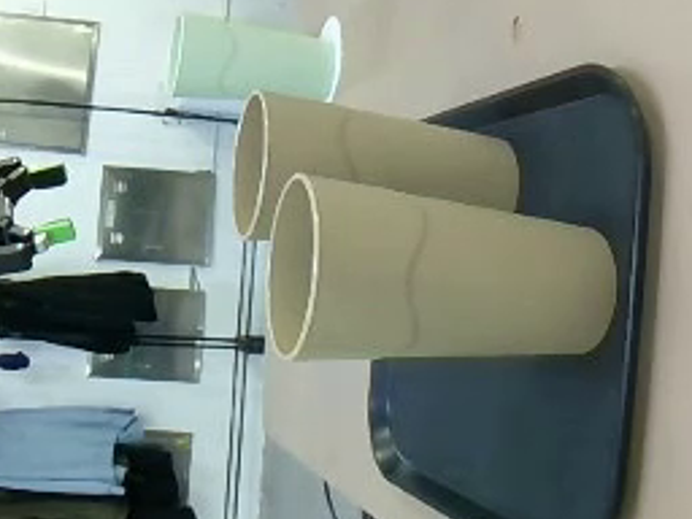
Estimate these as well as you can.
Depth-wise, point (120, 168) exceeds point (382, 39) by 3318 mm.
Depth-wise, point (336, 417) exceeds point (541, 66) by 319 mm.
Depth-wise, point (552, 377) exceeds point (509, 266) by 69 mm.
